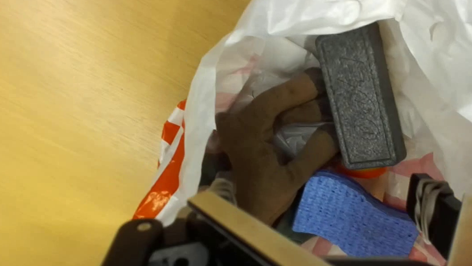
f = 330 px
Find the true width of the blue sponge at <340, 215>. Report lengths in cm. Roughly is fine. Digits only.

6

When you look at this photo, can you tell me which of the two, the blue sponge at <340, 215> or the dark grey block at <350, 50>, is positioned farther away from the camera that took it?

blue sponge

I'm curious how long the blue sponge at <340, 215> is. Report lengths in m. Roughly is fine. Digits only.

0.11

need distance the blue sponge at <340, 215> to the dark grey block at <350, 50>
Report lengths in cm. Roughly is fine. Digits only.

15

